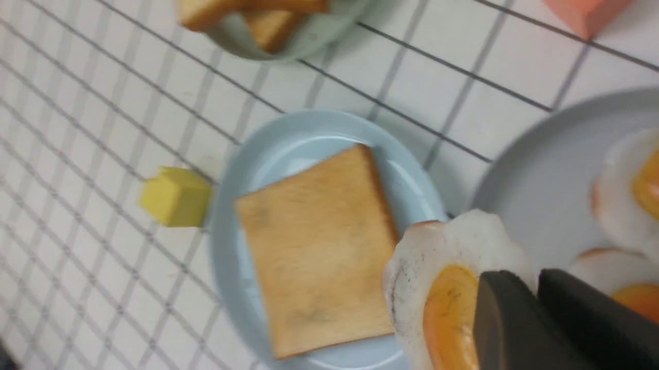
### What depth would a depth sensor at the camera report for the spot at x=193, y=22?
30.3 centimeters.

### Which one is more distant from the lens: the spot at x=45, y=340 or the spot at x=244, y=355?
The spot at x=45, y=340.

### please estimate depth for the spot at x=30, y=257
48.6 centimeters.

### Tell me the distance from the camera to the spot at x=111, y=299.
42.5 centimeters.

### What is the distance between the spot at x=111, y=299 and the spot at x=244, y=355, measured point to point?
15.6 centimeters.

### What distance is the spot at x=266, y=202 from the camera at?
31.7 centimeters.

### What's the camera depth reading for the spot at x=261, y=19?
30.5 centimeters.

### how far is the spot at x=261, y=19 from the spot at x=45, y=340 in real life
40.1 centimeters.

